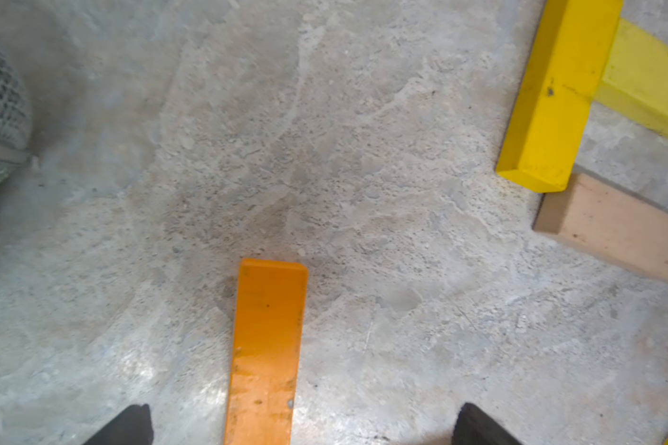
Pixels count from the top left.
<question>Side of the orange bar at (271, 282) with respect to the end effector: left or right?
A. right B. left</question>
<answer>B</answer>
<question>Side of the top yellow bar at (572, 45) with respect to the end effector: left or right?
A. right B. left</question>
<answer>A</answer>
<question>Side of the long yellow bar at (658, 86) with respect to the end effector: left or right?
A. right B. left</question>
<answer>A</answer>
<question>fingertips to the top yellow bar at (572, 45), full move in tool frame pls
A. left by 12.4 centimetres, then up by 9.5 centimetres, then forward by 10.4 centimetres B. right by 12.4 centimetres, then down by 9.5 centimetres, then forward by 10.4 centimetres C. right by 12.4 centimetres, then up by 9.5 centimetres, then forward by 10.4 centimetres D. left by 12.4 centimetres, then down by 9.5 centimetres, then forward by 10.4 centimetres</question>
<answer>C</answer>
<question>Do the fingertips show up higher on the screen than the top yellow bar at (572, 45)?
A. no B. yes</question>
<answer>A</answer>
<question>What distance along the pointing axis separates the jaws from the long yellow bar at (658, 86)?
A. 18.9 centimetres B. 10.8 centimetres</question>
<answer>B</answer>
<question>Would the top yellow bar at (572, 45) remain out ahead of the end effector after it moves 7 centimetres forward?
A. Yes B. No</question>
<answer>A</answer>
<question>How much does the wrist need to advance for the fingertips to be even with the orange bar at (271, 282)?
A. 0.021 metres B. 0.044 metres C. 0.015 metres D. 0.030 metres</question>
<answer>B</answer>
